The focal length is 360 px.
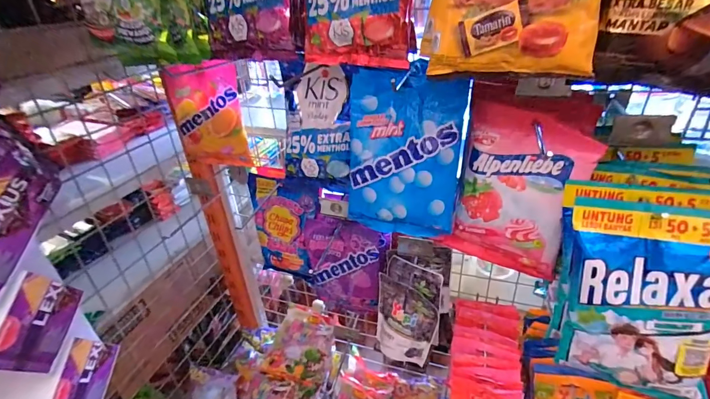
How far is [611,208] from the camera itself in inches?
14.01

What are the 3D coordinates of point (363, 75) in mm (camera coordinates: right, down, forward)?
(10, -148, 433)

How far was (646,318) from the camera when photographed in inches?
13.52

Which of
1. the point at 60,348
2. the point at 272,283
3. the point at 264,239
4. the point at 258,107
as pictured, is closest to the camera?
the point at 60,348

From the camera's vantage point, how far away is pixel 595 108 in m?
0.399

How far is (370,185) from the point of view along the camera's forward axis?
1.480 ft

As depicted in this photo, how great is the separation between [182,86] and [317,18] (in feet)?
1.084

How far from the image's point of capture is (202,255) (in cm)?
87.0

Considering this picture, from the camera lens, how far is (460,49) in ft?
1.029

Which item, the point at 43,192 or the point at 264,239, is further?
the point at 264,239

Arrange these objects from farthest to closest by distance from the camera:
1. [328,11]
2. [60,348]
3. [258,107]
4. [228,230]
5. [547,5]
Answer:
[258,107]
[228,230]
[60,348]
[328,11]
[547,5]

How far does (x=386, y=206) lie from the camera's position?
0.453 metres

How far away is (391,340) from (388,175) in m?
0.280

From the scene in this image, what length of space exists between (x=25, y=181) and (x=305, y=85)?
14.47 inches

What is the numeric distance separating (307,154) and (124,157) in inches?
13.94

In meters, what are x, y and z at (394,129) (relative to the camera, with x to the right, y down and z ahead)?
(0.047, -0.083, 0.426)

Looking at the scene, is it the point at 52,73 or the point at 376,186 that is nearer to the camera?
the point at 376,186

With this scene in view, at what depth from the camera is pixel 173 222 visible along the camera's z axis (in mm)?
777

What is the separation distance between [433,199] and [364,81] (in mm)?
161

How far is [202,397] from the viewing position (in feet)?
2.655

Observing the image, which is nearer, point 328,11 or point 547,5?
point 547,5

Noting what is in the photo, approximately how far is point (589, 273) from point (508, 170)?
0.138 meters

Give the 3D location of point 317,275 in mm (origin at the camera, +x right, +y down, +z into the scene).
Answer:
(-68, 136, 651)
